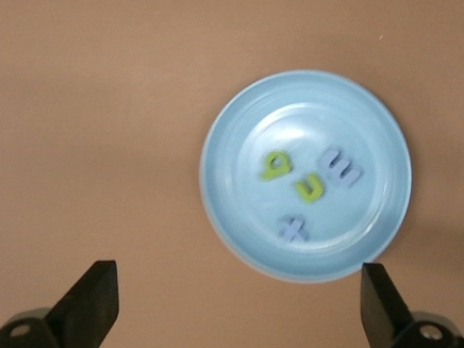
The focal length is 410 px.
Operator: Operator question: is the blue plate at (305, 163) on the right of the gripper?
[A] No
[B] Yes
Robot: B
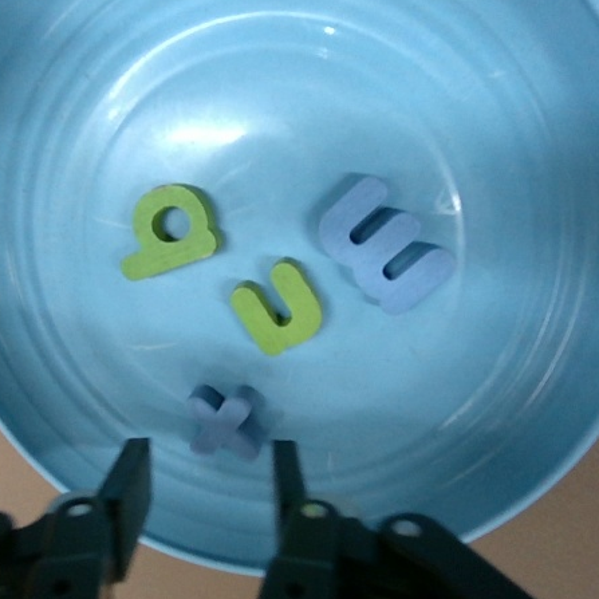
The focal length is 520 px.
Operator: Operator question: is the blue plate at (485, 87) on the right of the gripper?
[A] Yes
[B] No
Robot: A
